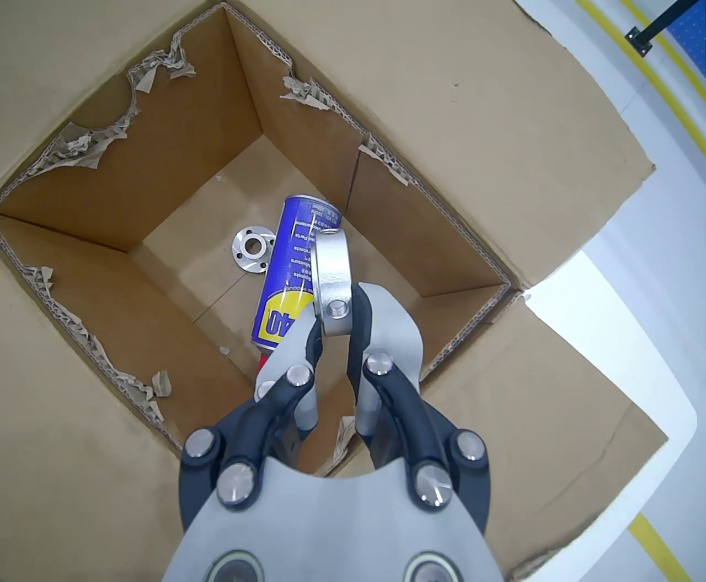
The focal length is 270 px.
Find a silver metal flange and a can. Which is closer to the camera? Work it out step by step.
Silver metal flange: pixel (332, 281), depth ~ 11.5 cm
Can: pixel (288, 291), depth ~ 25.6 cm
Comparison: 11.5 < 25.6
Answer: silver metal flange
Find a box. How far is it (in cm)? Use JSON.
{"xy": [224, 126], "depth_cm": 27.0}
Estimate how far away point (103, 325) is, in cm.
19.0
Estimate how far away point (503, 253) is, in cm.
17.1
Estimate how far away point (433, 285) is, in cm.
27.7
